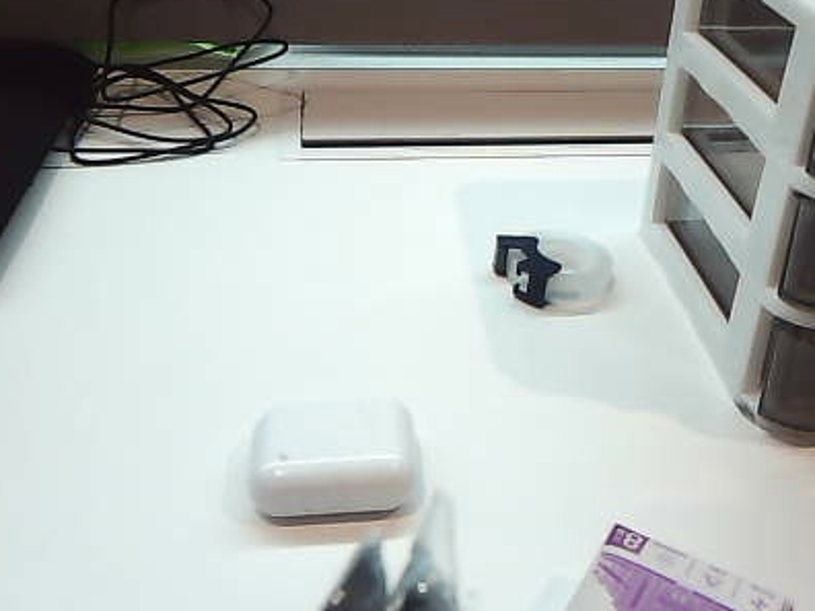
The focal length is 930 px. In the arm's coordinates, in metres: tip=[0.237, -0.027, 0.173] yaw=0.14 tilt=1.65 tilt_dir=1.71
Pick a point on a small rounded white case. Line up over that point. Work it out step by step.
Small rounded white case: at (336, 457)
Spot straight below the gripper: below the image
Gap right in the image ≈ -0.035 m
Gap up in the image ≈ 0.169 m
Image right, in the arm's axes = (cos(yaw), sin(yaw)) = (cos(0.14), sin(0.14)) = (0.990, 0.140)
Image up, in the arm's axes = (-sin(yaw), cos(yaw)) = (-0.140, 0.990)
Move = gap right × image right + gap up × image up = -0.035 × (0.990, 0.140) + 0.169 × (-0.140, 0.990) = (-0.058, 0.162) m
Target = tip + move = (0.237, -0.027) + (-0.058, 0.162) = (0.179, 0.135) m
Length of the move = √((-0.058)² + 0.162²) = 0.172 m
Lined up to begin with (within 0.02 m)? 0.172 ≥ 0.02, so no
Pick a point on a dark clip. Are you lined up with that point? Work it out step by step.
Dark clip: at (546, 268)
Spot straight below the gripper: below the image
Gap right in the image ≈ 0.040 m
Gap up in the image ≈ 0.301 m
Image right, in the arm's axes = (cos(yaw), sin(yaw)) = (cos(0.14), sin(0.14)) = (0.990, 0.140)
Image up, in the arm's axes = (-sin(yaw), cos(yaw)) = (-0.140, 0.990)
Move = gap right × image right + gap up × image up = 0.040 × (0.990, 0.140) + 0.301 × (-0.140, 0.990) = (-0.003, 0.304) m
Target = tip + move = (0.237, -0.027) + (-0.003, 0.304) = (0.234, 0.277) m
Length of the move = √((-0.003)² + 0.304²) = 0.304 m
Lined up (within 0.02 m)? 0.304 ≥ 0.02, so no
